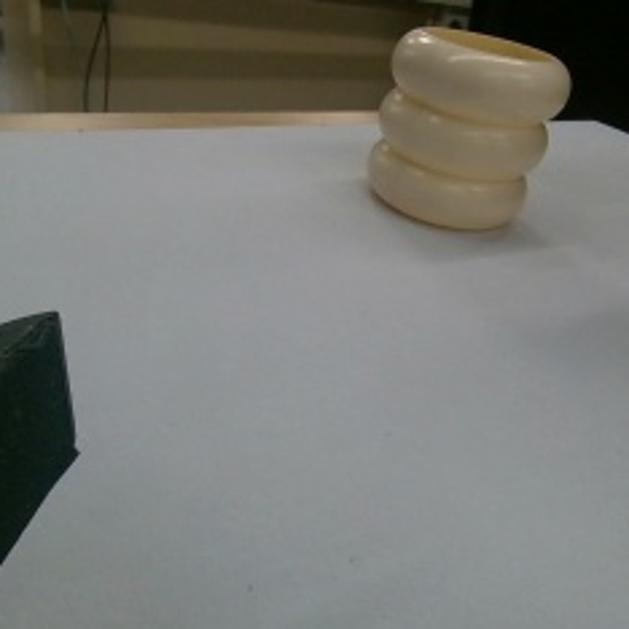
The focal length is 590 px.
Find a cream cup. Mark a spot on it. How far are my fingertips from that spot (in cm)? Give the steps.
Where the fingertips would meet: pixel (347, 333), depth ≈ 11.2 cm
Cream cup: pixel (463, 149), depth ≈ 32.8 cm
Forward = object depth - fingertip depth = 32.8 - 11.2 = 21.6 cm
Right of the fingertips ≈ 8.5 cm
Down from the fingertips ≈ -10.0 cm
Distance = sqrt(forward^2 + right^2 + down^2) = sqrt(21.6^2 + 8.5^2 + (-10.0)^2) = 25.3 cm
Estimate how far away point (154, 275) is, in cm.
26.3
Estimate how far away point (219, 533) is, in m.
0.16
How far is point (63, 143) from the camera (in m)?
0.38
